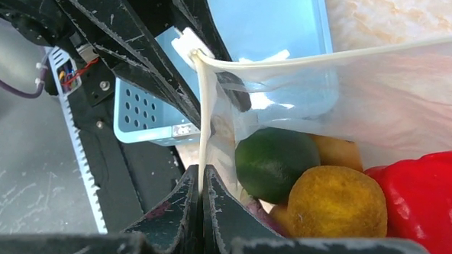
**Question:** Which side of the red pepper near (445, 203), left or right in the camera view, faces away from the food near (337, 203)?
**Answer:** Right

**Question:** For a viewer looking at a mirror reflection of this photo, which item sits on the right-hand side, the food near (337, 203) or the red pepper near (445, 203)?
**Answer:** The food

